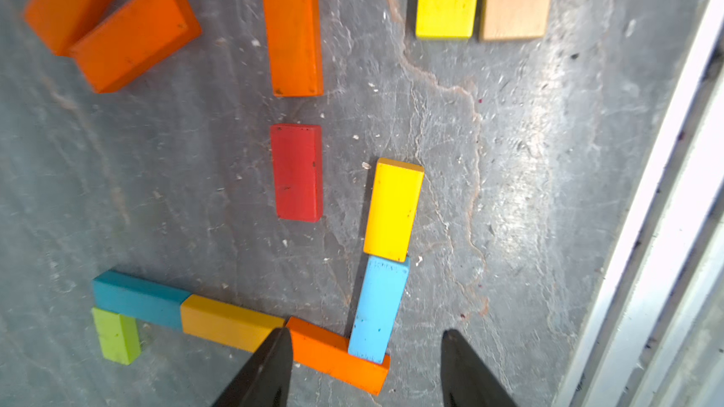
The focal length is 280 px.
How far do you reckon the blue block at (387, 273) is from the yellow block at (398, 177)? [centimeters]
Just about 6.5 cm.
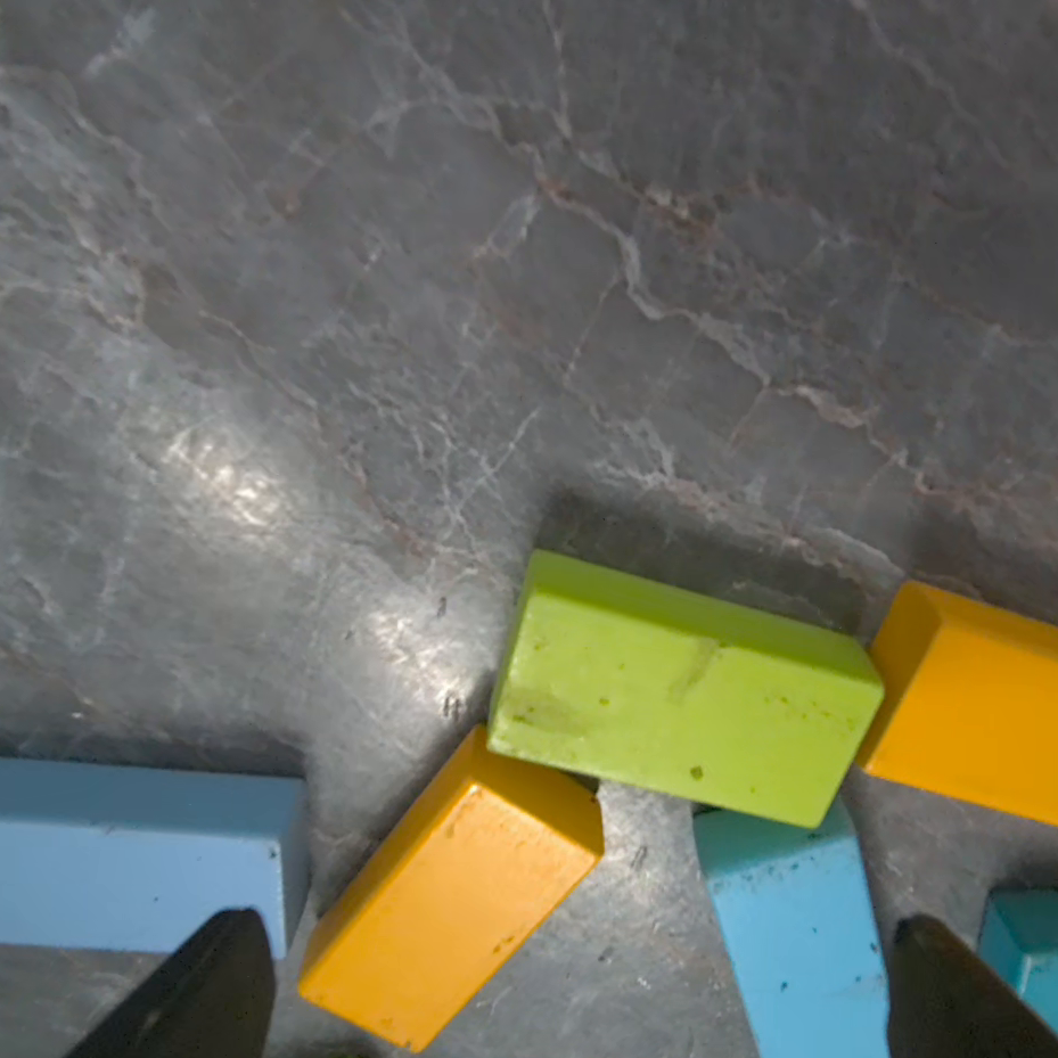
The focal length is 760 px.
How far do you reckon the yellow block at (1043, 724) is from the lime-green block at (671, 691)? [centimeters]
Just about 6.2 cm.
